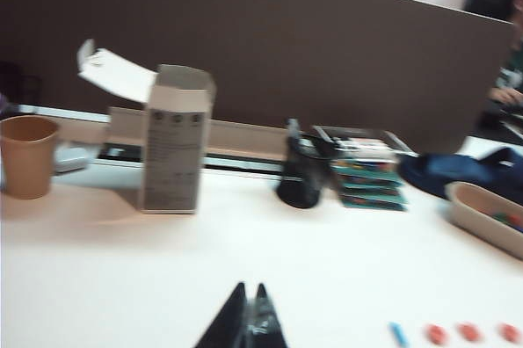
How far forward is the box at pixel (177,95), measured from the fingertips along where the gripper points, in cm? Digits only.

39.2

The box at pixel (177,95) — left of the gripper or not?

yes

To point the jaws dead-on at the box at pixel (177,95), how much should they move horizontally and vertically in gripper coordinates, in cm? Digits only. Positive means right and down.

[-13.3, 11.4]

